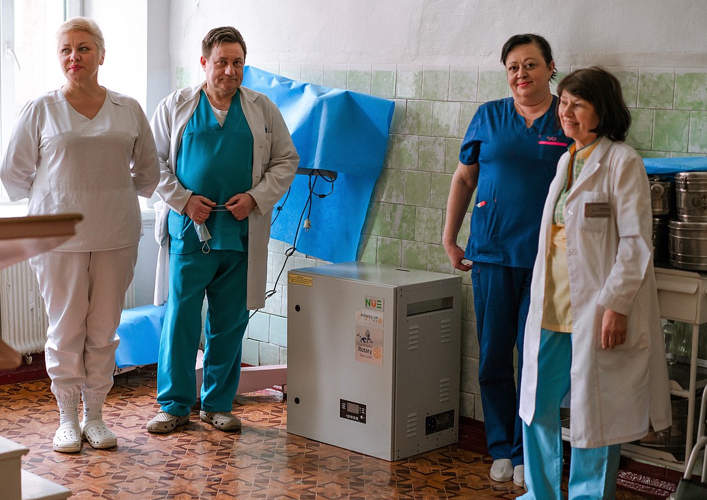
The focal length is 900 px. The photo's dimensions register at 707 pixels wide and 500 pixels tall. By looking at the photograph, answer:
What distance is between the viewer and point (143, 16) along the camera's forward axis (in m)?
5.20

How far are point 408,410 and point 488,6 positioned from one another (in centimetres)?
175

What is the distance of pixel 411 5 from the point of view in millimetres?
4131

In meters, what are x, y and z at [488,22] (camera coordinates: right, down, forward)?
(0.58, -0.97, 3.86)

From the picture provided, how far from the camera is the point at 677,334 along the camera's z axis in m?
3.39

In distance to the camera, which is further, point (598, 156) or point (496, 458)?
point (496, 458)

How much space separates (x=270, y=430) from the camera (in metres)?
4.10

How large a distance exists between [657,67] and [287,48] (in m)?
2.01

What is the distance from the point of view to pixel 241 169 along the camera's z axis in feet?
12.8

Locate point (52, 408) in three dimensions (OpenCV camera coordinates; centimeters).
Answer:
(-145, 77, 432)

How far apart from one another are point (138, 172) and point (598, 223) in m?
1.98

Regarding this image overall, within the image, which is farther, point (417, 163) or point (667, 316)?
point (417, 163)

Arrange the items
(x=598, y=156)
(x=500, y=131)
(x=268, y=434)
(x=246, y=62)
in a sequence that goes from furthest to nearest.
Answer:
(x=246, y=62) → (x=268, y=434) → (x=500, y=131) → (x=598, y=156)

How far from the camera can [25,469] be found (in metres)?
3.50

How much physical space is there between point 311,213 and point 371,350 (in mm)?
1016

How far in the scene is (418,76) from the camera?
410 centimetres

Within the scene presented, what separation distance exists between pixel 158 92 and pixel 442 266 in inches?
86.7

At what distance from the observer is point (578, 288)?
2807 mm

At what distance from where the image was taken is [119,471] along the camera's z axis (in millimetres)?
3511

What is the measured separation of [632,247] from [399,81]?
1.78 metres

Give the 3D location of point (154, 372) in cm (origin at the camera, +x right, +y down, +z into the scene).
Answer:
(-111, 69, 503)

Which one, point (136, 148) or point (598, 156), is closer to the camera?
point (598, 156)

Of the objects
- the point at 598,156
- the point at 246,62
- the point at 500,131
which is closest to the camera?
the point at 598,156
